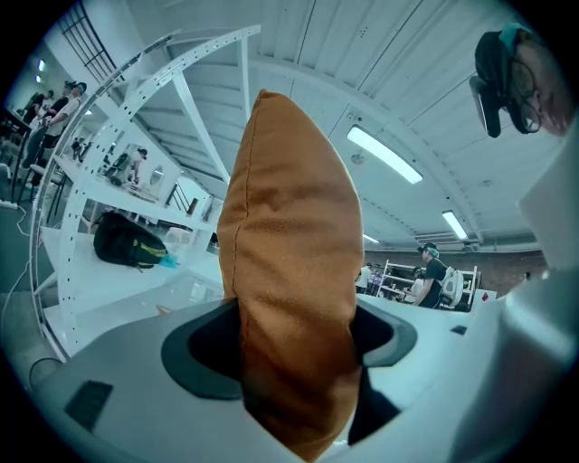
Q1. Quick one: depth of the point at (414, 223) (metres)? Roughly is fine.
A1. Around 3.0 metres.

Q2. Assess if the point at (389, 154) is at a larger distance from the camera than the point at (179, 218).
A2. Yep.

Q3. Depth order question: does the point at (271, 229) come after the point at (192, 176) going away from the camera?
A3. Nope.

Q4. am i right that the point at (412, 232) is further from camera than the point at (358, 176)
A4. Yep.

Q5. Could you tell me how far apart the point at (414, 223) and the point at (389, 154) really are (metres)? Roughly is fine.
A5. Around 2.9 metres.

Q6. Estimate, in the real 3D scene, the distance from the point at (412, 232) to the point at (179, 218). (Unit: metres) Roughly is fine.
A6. Around 5.3 metres.

